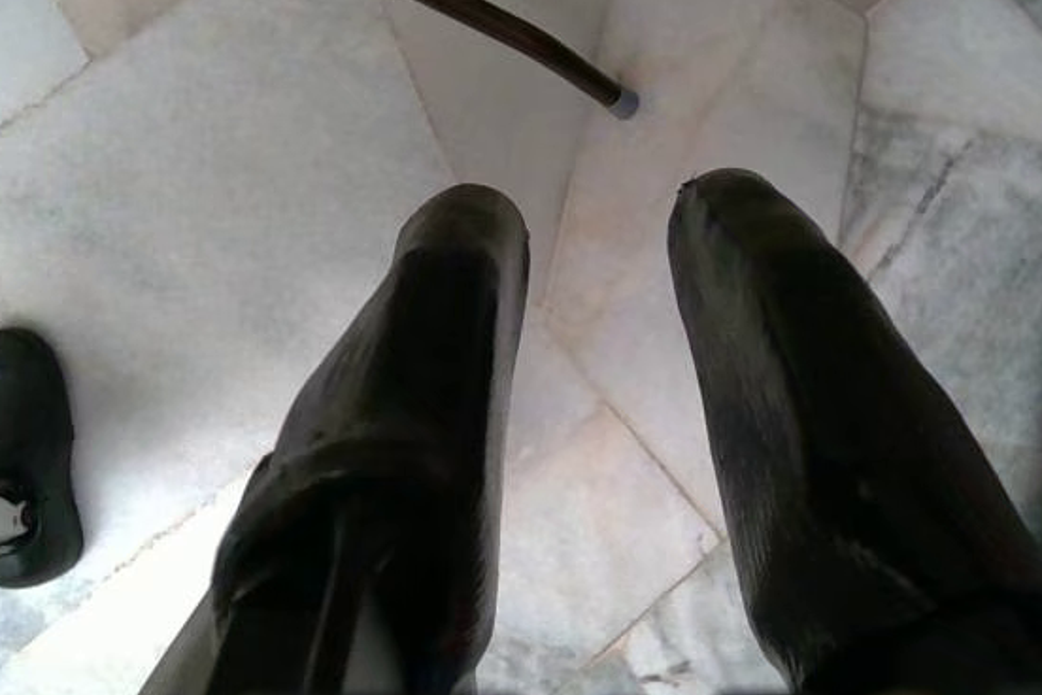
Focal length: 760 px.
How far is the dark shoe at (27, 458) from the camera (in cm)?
57.1
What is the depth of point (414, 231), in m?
0.095
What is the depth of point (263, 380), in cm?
61.5
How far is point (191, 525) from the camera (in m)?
0.608
